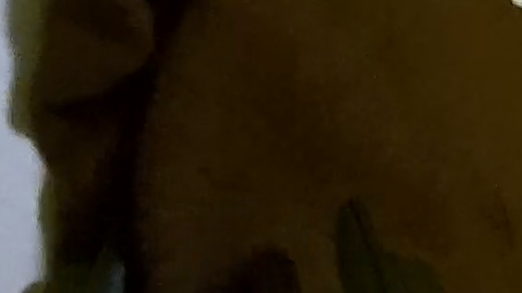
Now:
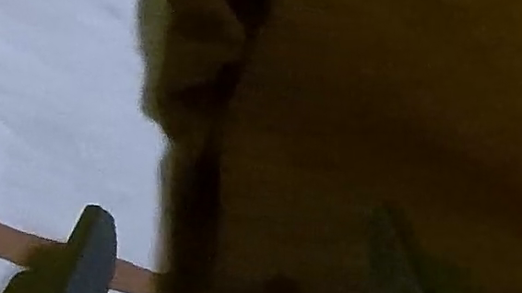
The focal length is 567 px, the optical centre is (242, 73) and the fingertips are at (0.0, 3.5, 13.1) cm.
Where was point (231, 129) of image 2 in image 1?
[150, 147]
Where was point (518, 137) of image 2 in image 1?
[431, 136]
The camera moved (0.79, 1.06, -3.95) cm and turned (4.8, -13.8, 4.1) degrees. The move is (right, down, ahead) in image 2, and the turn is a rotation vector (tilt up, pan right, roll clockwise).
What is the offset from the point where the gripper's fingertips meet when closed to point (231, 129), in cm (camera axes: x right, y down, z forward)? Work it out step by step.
In image 1: (150, 147)
Lens distortion: small
With the camera's turn undone = (150, 147) rotated by (-4.8, 13.8, -4.1) degrees = (294, 197)
Parallax in y = 197 - 129 = 68 px
Pixels from centre = 197 - 73 = 124 px
Depth = (focal length · move down - pixels from centre · move ahead) / parallax = (567 · 1.06 - 124 · (-3.95)) / 68 = (601.02 - (-489.8)) / 68 = 1090.82 / 68 = 16.0 cm
Right of the camera = (x - centre x) · depth / focal length = (231 - 242) · 16.0 / 567 = -0.3 cm
Down from the camera = (y - centre y) · depth / focal length = (129 - 73) · 16.0 / 567 = 1.6 cm
From the fingertips = (right, down, depth) - fingertips = (-0.3, 1.6, 16.0) - (0.0, 3.5, 13.1) = (-0.3, -1.9, 2.9) cm
Is that point where the fingertips would close? no
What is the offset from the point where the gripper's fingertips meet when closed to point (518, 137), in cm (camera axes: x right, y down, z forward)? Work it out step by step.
In image 1: (431, 136)
Lens distortion: too large to triangulate
Depth ≈ 21.9 cm
Right of the camera ≈ 11.7 cm
Down from the camera ≈ 2.7 cm
From the fingertips = (right, down, depth) - fingertips = (11.7, 2.7, 21.9) - (0.0, 3.5, 13.1) = (11.7, -0.8, 8.8) cm
Is that point where the fingertips would close? no
